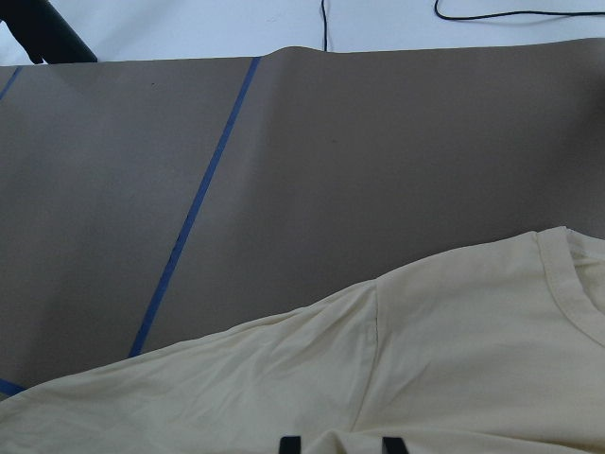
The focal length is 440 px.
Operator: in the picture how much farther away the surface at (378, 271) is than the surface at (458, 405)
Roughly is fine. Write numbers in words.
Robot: Sixty-one millimetres.
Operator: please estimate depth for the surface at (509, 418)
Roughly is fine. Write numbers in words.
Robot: Two hundred sixty-seven millimetres.
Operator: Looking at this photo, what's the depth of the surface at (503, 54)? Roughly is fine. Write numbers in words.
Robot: Four hundred four millimetres.
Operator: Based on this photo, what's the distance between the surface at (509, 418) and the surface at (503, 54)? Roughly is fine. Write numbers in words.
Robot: Three hundred fourteen millimetres.
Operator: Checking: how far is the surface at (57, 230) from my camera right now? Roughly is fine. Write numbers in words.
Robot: Four hundred sixty-two millimetres.
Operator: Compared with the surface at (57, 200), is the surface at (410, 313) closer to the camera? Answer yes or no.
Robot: Yes.
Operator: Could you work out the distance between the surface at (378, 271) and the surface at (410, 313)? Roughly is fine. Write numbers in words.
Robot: Forty-one millimetres.
